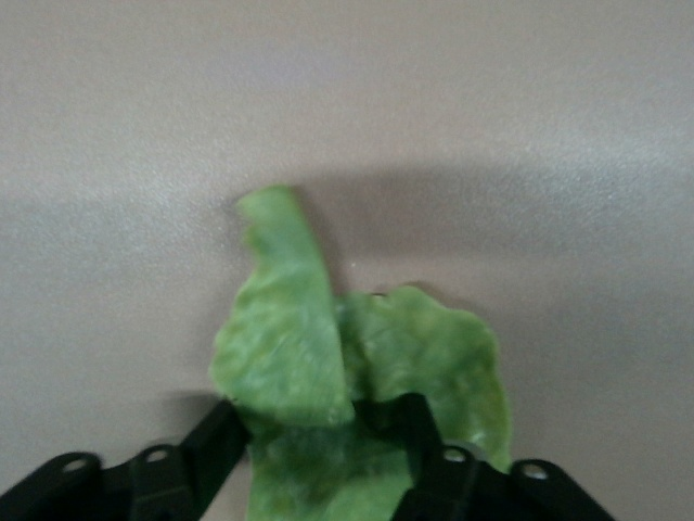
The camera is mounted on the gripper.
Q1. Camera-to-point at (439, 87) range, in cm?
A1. 13.6 cm.

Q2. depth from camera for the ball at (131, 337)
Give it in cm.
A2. I'd need a view that shows the ball, and this one doesn't.

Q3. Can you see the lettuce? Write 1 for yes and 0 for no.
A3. 1

